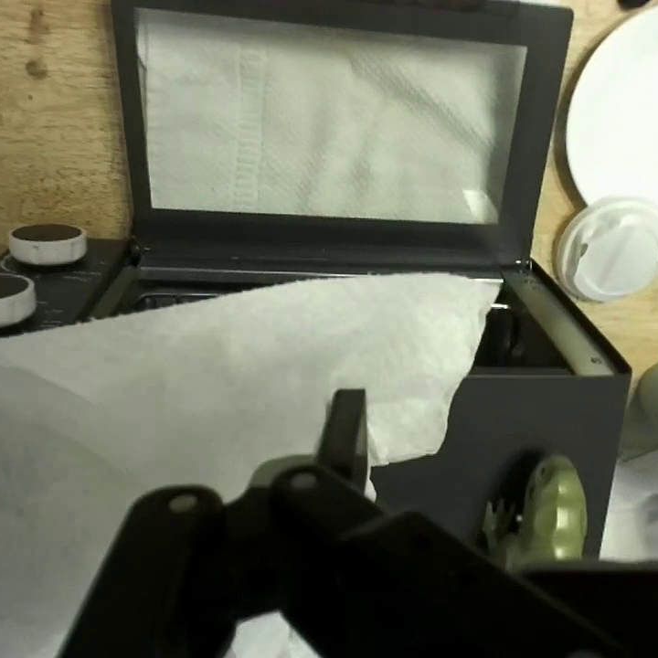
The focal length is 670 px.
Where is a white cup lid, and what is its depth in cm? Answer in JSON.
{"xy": [619, 251], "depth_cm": 51.4}
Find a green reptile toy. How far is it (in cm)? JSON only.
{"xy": [555, 506], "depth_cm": 32.2}
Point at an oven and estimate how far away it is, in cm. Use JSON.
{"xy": [537, 411], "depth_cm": 34.5}
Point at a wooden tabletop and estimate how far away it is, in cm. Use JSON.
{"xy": [6, 138], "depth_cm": 45.0}
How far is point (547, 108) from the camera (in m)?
0.455
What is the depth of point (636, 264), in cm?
52.2
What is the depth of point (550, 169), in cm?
51.9
